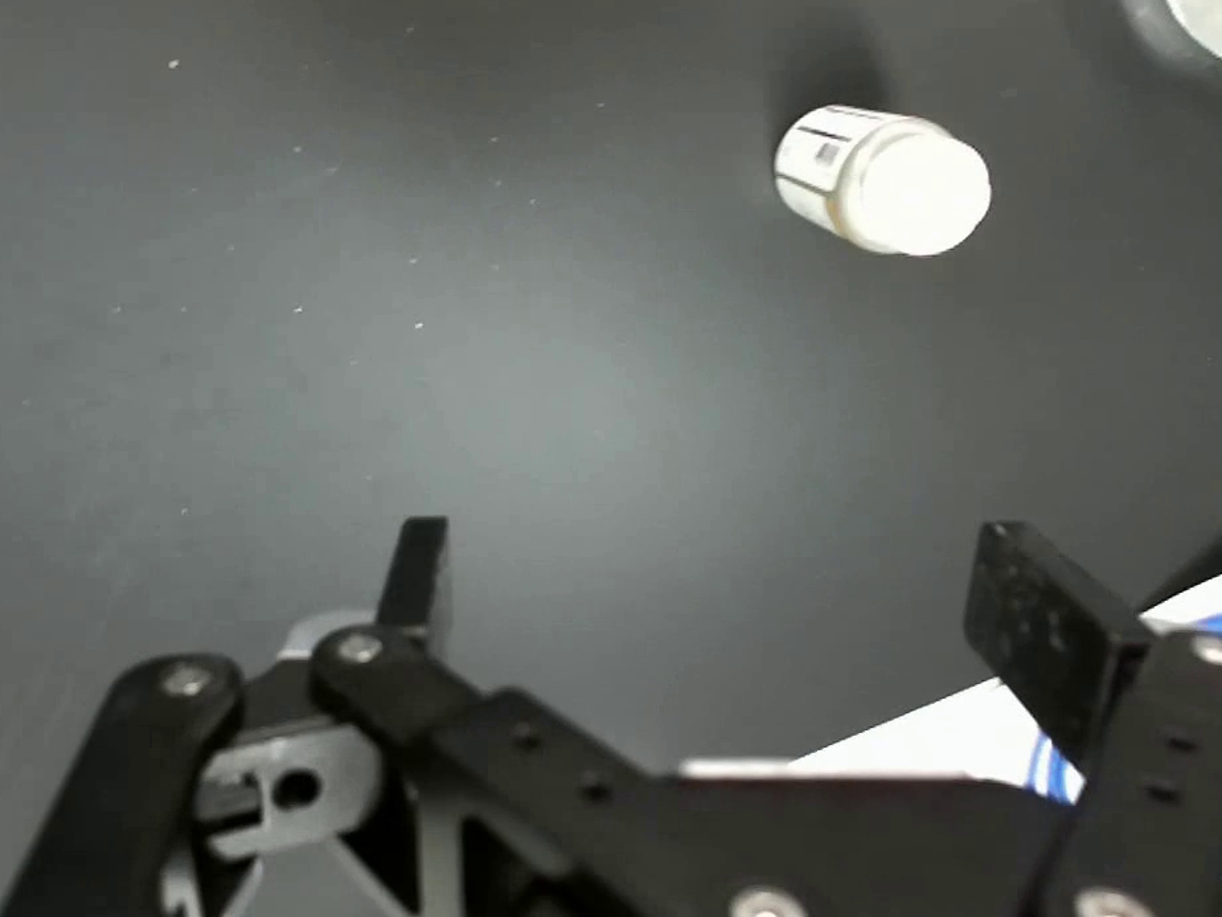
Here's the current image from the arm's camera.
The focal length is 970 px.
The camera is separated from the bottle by 353 mm.
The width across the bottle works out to 52 mm.
